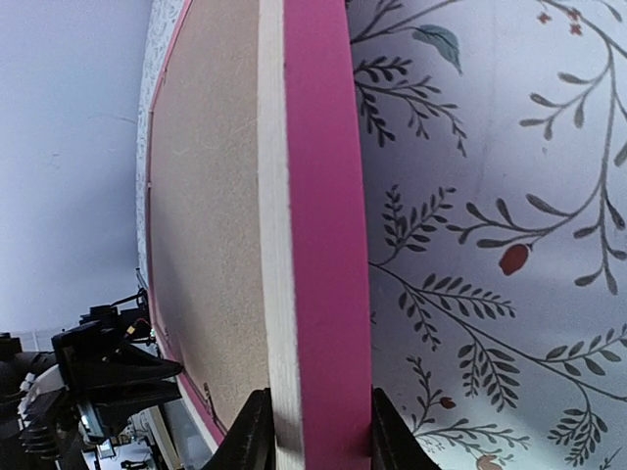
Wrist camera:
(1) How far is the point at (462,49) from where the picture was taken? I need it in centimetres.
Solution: 9.2 cm from the camera.
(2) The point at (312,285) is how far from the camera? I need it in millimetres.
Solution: The point at (312,285) sits about 72 mm away.
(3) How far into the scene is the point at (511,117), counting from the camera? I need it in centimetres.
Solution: It's about 8.4 cm away.
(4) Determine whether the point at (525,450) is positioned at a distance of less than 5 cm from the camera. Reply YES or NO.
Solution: NO
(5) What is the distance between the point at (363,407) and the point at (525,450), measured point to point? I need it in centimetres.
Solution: ~6.7 cm
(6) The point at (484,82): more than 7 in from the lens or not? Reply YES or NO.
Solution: NO
